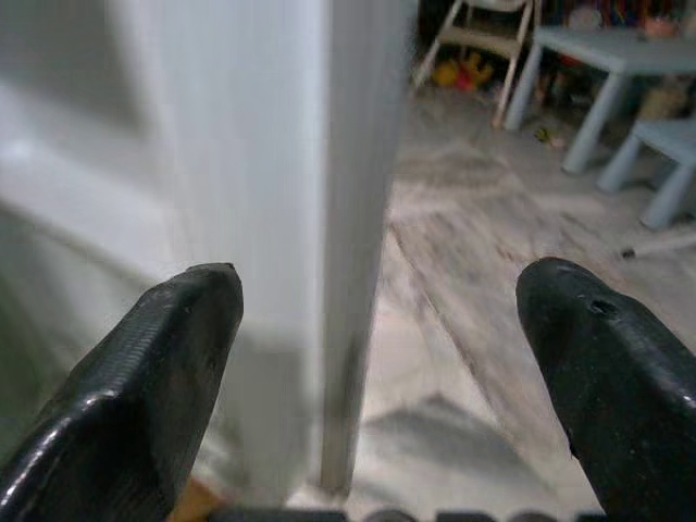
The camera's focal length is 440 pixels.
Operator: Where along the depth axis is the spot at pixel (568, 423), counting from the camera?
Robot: I'd say 0.081 m.
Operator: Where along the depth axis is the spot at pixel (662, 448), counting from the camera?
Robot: I'd say 0.058 m.
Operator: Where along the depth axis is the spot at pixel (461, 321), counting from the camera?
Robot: I'd say 1.158 m.
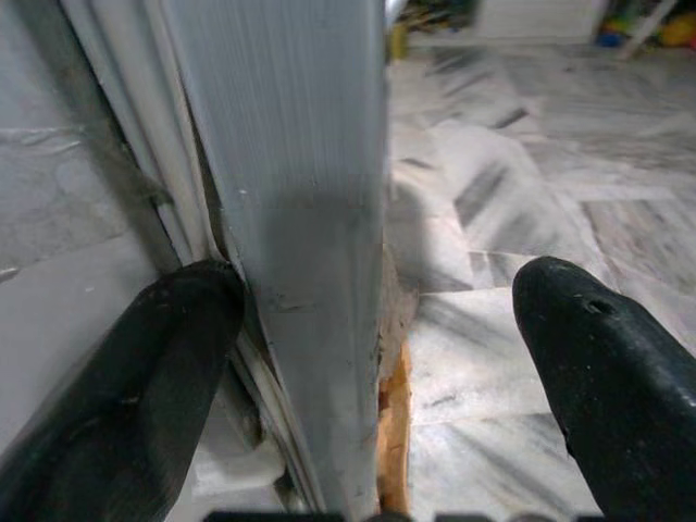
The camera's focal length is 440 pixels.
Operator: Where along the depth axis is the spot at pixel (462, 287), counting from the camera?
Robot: I'd say 1.039 m.
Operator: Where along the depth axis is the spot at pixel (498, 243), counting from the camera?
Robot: I'd say 1.136 m.
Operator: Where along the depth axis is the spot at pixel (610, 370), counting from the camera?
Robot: I'd say 0.067 m.
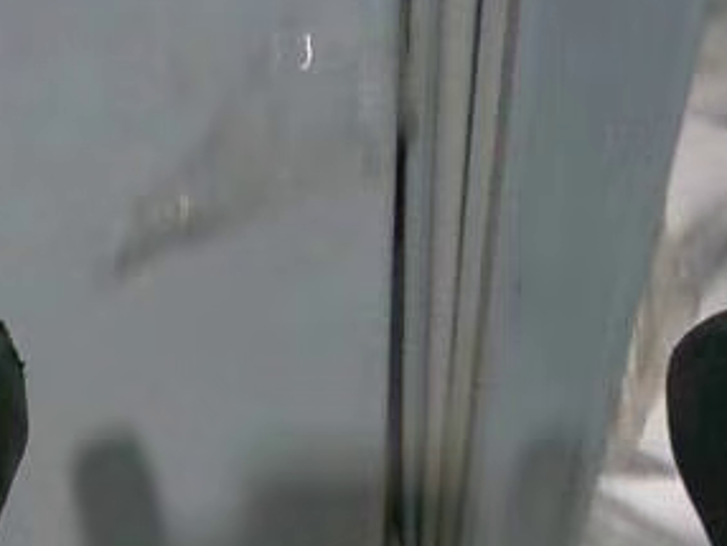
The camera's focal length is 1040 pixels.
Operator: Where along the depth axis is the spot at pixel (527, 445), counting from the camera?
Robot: I'd say 0.186 m.
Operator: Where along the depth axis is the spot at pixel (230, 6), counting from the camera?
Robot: I'd say 0.125 m.
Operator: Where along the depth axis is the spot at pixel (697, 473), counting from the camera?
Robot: I'd say 0.101 m.
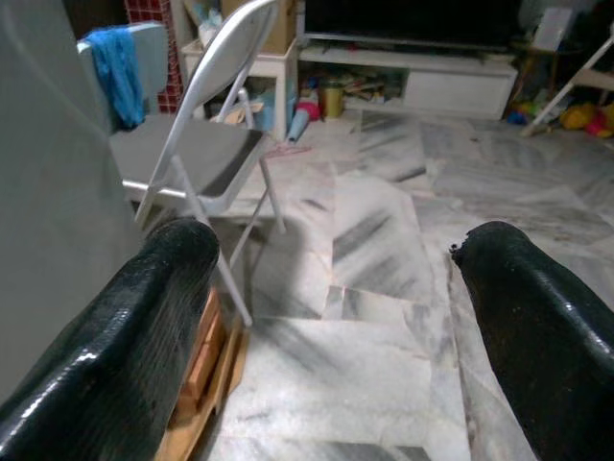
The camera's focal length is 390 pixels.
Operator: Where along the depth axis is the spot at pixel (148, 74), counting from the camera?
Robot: I'd say 1.044 m.
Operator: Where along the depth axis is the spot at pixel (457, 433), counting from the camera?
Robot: I'd say 0.842 m.
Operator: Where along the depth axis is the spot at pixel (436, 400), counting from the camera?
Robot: I'd say 0.897 m.
